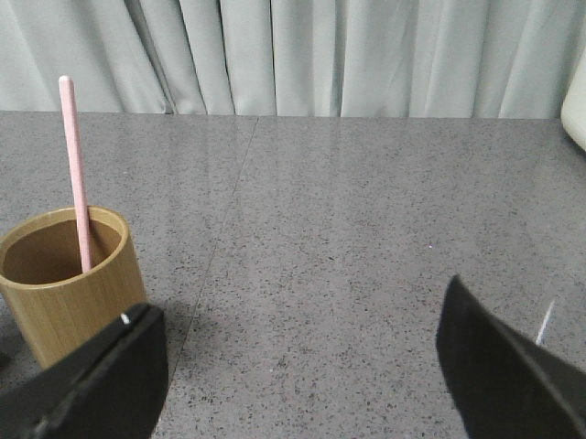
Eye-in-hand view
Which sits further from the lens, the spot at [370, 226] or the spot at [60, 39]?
The spot at [60, 39].
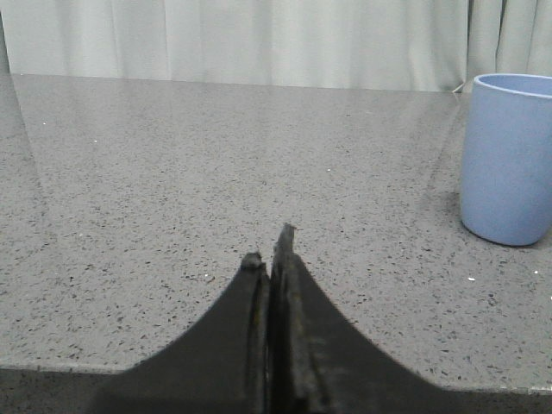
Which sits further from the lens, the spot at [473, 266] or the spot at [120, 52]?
The spot at [120, 52].
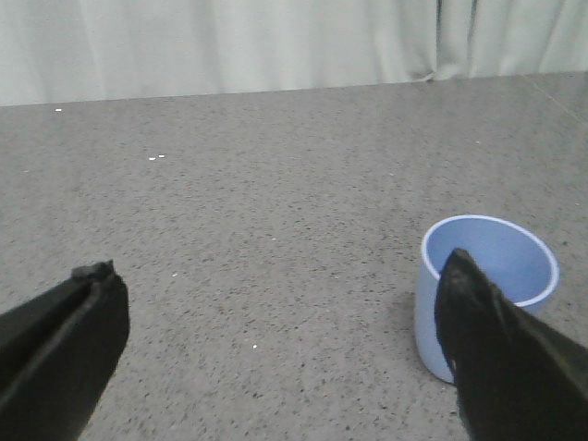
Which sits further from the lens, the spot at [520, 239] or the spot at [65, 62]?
The spot at [65, 62].
